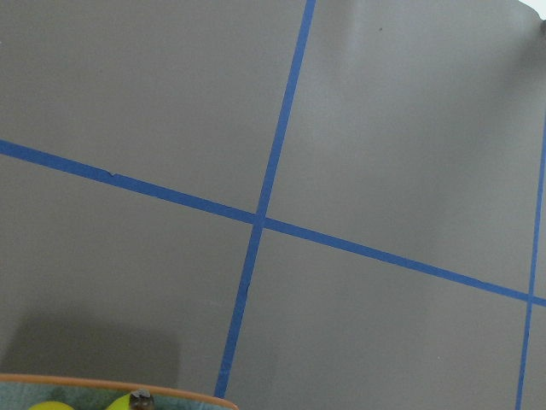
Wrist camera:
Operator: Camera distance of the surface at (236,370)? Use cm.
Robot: Approx. 35.5 cm.
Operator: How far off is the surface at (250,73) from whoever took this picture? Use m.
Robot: Approx. 0.378 m.
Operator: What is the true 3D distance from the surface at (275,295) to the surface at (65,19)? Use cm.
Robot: Approx. 29.5 cm.
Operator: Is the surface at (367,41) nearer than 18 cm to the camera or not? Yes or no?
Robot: No.
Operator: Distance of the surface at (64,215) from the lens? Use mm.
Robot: Approx. 307 mm.
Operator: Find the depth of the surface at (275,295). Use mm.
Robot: Approx. 375 mm.
